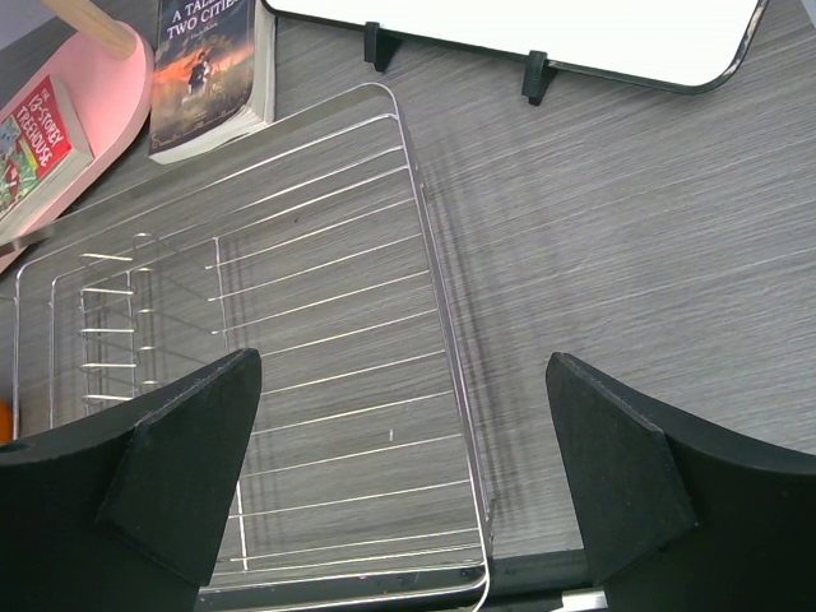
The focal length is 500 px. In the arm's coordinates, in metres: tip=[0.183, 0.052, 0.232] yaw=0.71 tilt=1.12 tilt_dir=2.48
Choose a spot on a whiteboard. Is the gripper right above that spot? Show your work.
Whiteboard: at (684, 43)
Where the gripper would land: (523, 391)
Offset right in the picture ≈ 0.117 m
Offset up in the picture ≈ 0.214 m
Picture right, in the arm's axes = (cos(yaw), sin(yaw)) = (cos(0.71), sin(0.71)) = (0.758, 0.652)
Picture up, in the arm's axes = (-sin(yaw), cos(yaw)) = (-0.652, 0.758)
Move = offset right × picture right + offset up × picture up = 0.117 × (0.758, 0.652) + 0.214 × (-0.652, 0.758) = (-0.051, 0.238) m
New position = tip + move = (0.183, 0.052) + (-0.051, 0.238) = (0.132, 0.290) m
Length of the move = √((-0.051)² + 0.238²) = 0.243 m
Lined up (within 0.02 m)? 0.243 ≥ 0.02, so no
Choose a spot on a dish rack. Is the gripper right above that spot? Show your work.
Dish rack: at (284, 245)
Where the gripper would land: (523, 391)
Offset right in the picture ≈ -0.206 m
Offset up in the picture ≈ 0.131 m
Picture right, in the arm's axes = (cos(yaw), sin(yaw)) = (cos(0.71), sin(0.71)) = (0.758, 0.652)
Picture up, in the arm's axes = (-sin(yaw), cos(yaw)) = (-0.652, 0.758)
Move = offset right × picture right + offset up × picture up = -0.206 × (0.758, 0.652) + 0.131 × (-0.652, 0.758) = (-0.242, -0.035) m
New position = tip + move = (0.183, 0.052) + (-0.242, -0.035) = (-0.059, 0.017) m
Length of the move = √((-0.242)² + (-0.035)²) = 0.245 m
Lined up (within 0.02 m)? 0.245 ≥ 0.02, so no
